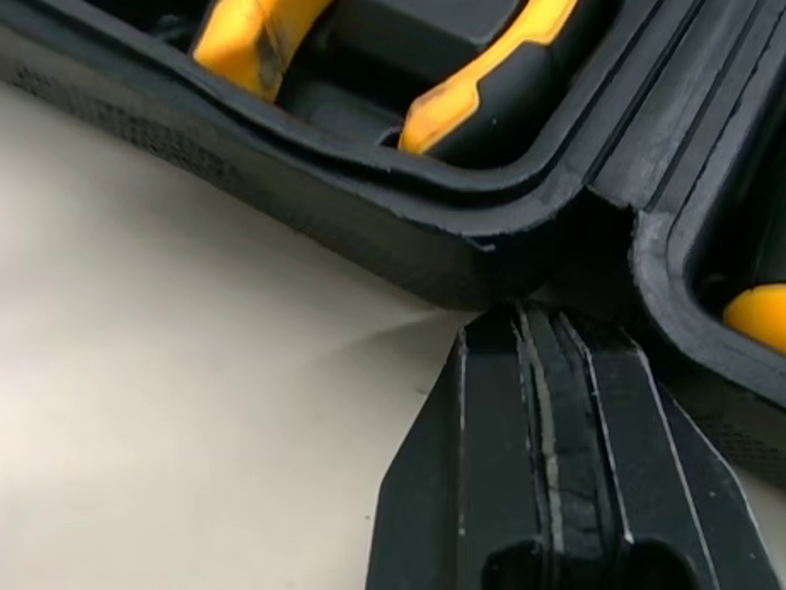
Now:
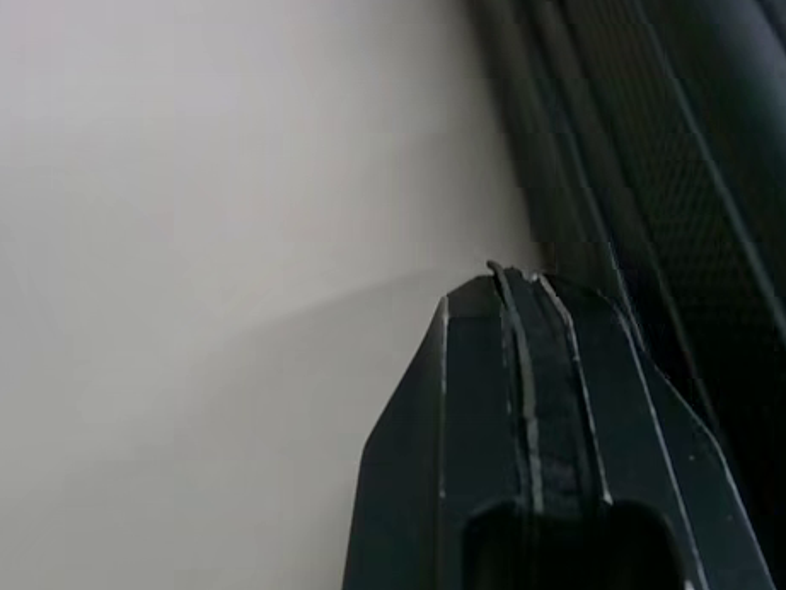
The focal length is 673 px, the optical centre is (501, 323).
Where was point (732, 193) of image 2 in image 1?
moved
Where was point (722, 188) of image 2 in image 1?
moved
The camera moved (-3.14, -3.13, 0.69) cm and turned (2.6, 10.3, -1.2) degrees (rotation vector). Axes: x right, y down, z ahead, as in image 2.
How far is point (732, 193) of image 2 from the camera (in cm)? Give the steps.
Match in image 1: it moved, so can't triangulate
Estimated depth ≈ 7.1 cm
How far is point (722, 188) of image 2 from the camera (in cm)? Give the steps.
Match in image 1: it moved, so can't triangulate
Estimated depth ≈ 7.2 cm
